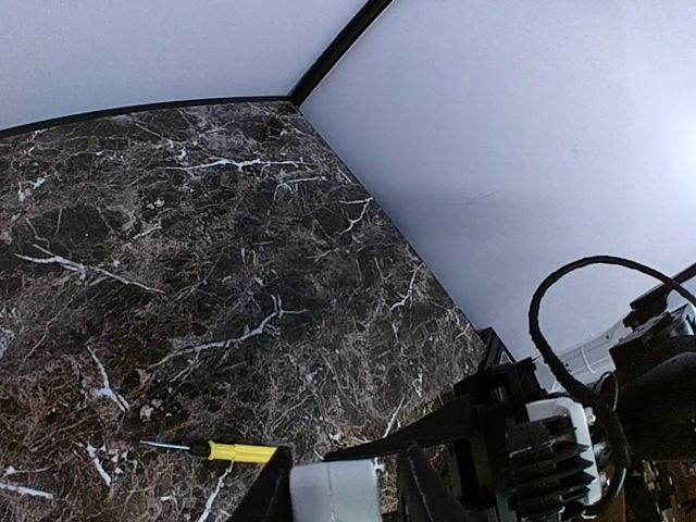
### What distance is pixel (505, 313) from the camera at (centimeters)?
79.8 centimeters, roughly.

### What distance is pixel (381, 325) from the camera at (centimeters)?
58.0 centimeters, roughly.

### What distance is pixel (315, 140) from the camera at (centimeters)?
76.6 centimeters, roughly.

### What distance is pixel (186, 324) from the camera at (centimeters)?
37.4 centimeters, roughly.

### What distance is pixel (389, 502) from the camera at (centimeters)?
40.7 centimeters, roughly.

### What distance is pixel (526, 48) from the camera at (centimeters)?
57.7 centimeters, roughly.

